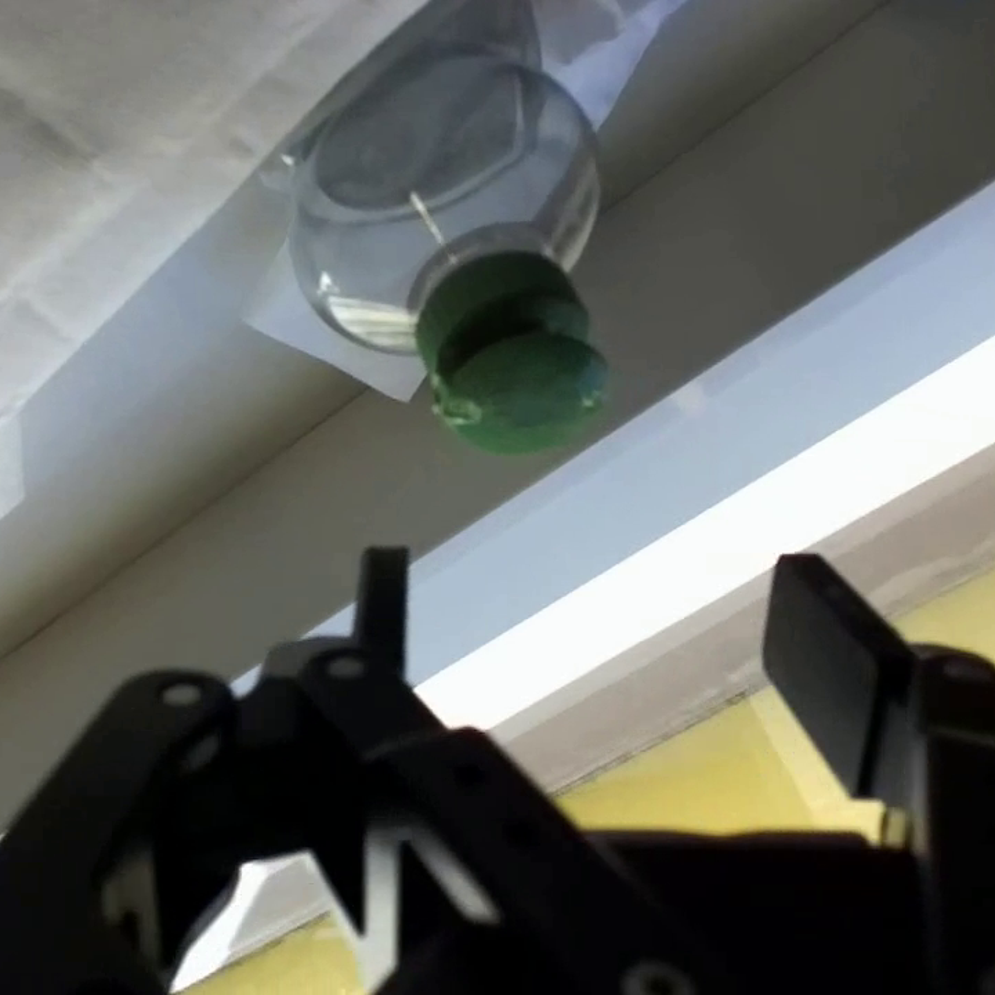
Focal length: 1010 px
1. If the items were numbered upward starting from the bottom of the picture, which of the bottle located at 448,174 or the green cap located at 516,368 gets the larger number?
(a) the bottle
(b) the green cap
(a) the bottle
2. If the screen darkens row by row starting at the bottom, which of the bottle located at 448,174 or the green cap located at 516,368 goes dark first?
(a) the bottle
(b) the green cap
(b) the green cap
